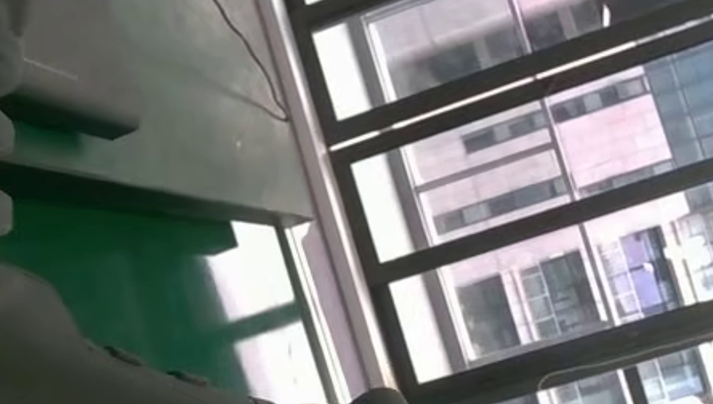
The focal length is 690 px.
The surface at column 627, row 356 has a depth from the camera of 2.48 m.
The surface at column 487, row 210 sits 2.75 m from the camera.
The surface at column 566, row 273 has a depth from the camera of 2.61 m.
